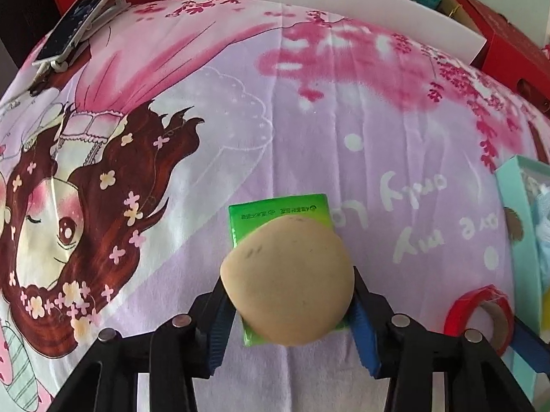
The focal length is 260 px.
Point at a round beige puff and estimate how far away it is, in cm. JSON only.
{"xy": [287, 278], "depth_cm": 8.8}
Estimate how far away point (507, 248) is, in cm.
14.9
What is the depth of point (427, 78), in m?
0.203
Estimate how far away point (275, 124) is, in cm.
16.1
